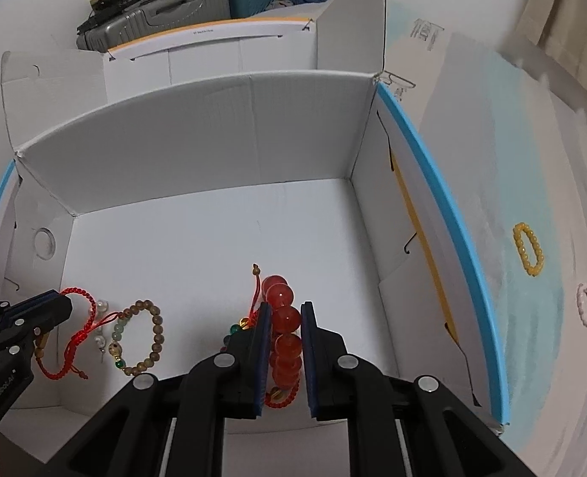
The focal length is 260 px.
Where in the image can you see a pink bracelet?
(585, 305)

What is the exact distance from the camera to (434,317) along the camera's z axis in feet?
0.429

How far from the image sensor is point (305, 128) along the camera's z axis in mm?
202

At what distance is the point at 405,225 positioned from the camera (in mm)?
160

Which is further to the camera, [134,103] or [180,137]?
[180,137]

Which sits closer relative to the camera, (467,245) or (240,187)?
(467,245)

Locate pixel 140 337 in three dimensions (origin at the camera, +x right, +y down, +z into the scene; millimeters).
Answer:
(-131, 84, 184)

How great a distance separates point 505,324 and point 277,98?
0.303 meters

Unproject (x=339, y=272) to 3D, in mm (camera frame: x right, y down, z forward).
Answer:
(39, 29, 218)

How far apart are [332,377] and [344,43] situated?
11.50 inches

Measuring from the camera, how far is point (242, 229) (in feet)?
0.765

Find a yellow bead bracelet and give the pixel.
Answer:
[529,248]

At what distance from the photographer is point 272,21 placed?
295 mm

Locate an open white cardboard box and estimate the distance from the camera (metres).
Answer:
[196,148], 0.202 metres

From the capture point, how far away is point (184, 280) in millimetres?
210

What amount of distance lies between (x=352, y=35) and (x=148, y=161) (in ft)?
0.746

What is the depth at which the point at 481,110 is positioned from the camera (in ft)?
1.277

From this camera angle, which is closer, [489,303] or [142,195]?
[489,303]

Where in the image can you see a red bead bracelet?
(286, 322)

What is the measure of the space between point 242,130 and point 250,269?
0.115 meters

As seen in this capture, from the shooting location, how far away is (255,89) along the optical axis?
0.540 feet
